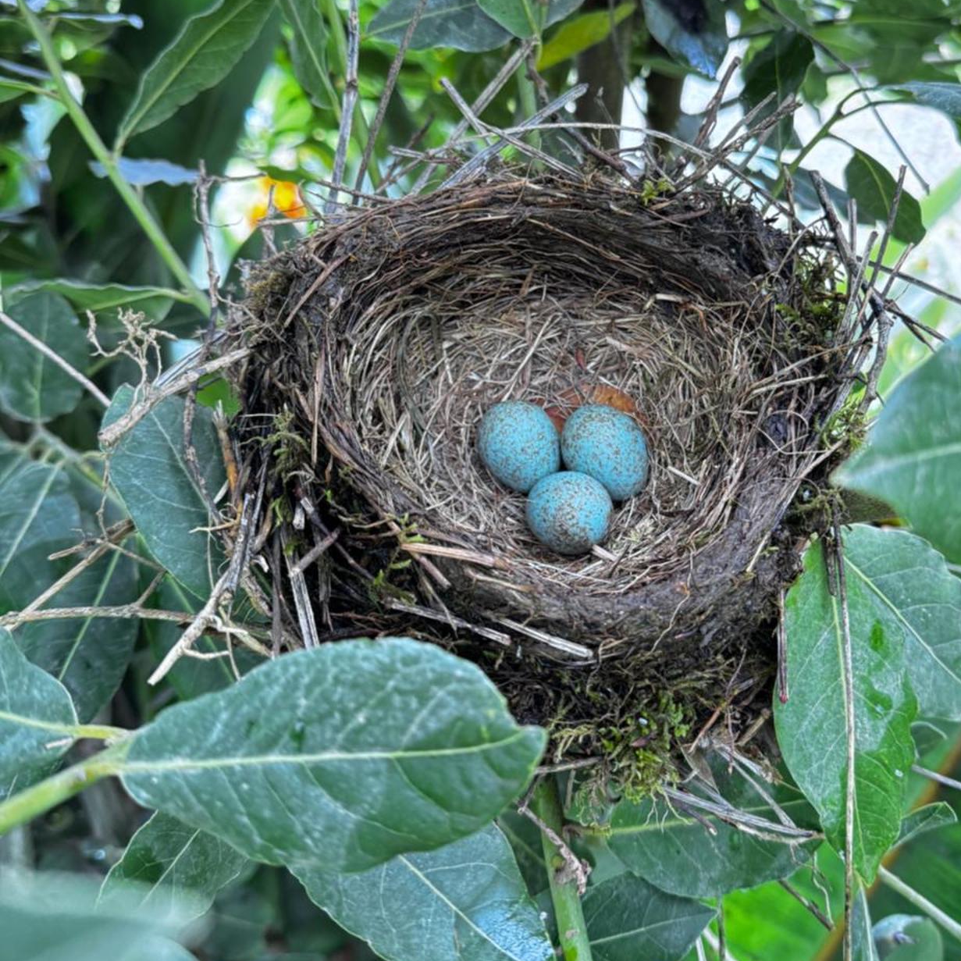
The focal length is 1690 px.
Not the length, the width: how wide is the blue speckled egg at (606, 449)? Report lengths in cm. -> 2.3 centimetres.
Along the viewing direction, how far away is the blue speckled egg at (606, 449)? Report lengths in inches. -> 19.7 inches.
